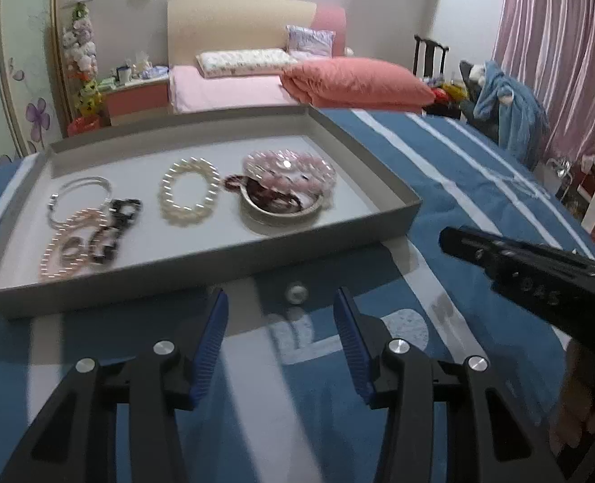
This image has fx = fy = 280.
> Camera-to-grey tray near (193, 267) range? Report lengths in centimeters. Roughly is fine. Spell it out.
Fourteen centimetres
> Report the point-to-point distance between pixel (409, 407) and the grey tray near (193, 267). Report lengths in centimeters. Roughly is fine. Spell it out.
Twelve centimetres
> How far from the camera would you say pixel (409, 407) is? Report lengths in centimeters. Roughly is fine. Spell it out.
Five centimetres
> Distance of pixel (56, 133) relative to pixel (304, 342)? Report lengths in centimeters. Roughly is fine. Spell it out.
Two hundred sixteen centimetres
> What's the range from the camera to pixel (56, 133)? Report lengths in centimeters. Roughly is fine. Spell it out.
One hundred twenty-six centimetres
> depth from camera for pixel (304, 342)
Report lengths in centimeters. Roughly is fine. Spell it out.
Fifteen centimetres
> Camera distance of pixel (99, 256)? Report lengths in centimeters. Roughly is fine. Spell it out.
Fifteen centimetres
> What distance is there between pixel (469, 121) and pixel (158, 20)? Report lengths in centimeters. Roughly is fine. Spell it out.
Two hundred forty-two centimetres
